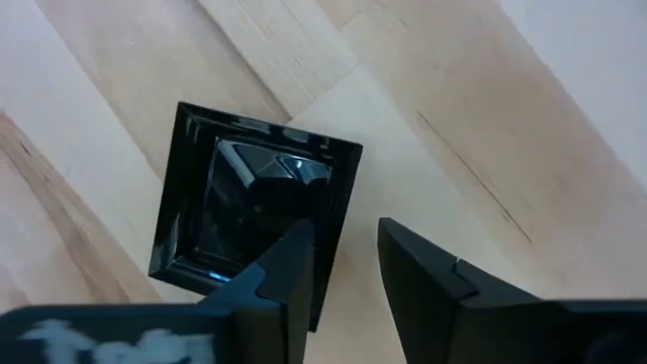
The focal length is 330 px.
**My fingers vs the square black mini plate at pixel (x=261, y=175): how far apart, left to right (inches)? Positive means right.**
-1.2

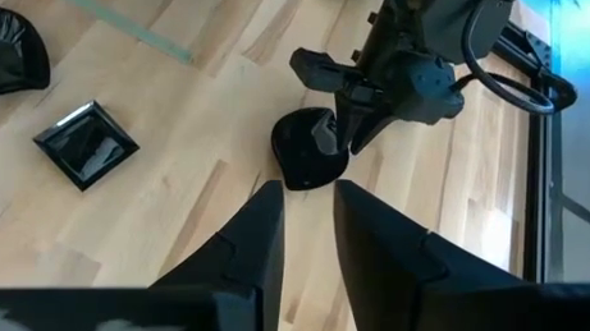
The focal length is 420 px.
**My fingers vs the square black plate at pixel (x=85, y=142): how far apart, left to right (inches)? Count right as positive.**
-7.1

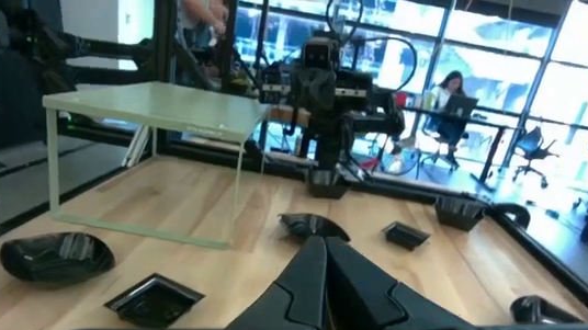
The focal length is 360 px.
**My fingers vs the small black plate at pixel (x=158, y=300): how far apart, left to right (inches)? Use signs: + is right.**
-5.5

